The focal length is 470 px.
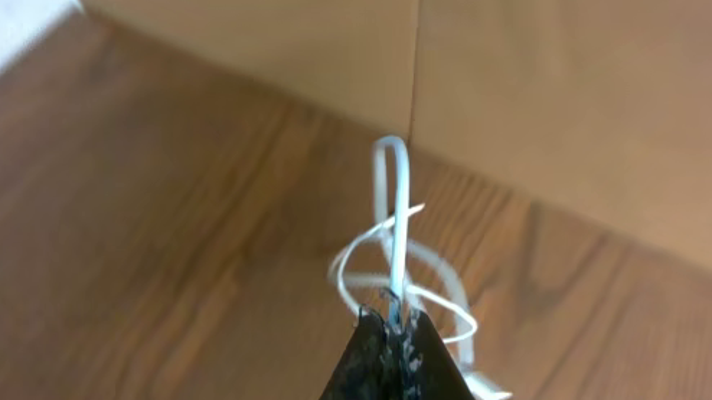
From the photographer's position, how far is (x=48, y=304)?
0.38m

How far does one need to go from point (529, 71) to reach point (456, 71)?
5.2cm

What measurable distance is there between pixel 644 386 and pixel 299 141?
0.33 m

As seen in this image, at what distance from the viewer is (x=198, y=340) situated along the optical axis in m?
0.35

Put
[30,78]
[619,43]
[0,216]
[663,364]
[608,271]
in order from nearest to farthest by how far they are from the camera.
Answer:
1. [619,43]
2. [663,364]
3. [608,271]
4. [0,216]
5. [30,78]

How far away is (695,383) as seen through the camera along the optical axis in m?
0.31

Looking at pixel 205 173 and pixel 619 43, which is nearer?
pixel 619 43

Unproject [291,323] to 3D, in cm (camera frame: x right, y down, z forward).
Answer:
(-4.7, 9.1, 35.3)

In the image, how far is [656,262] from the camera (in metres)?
0.35

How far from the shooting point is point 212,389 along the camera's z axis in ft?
1.11

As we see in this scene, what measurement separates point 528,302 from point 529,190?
0.09 metres

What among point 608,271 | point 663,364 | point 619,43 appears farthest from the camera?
point 608,271

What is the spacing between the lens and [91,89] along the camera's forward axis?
463mm

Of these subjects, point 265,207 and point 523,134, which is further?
point 265,207

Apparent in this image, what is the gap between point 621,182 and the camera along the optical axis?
0.33 metres

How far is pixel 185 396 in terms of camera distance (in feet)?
1.11

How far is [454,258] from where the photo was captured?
363 millimetres

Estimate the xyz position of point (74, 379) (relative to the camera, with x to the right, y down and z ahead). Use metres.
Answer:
(-0.201, 0.128, 0.349)

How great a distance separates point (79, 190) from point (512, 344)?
377 mm

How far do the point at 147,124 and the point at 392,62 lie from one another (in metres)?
0.24

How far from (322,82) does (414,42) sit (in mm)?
119

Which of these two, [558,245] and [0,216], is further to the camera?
[0,216]

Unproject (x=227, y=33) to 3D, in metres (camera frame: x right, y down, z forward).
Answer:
(-0.112, -0.146, 0.414)
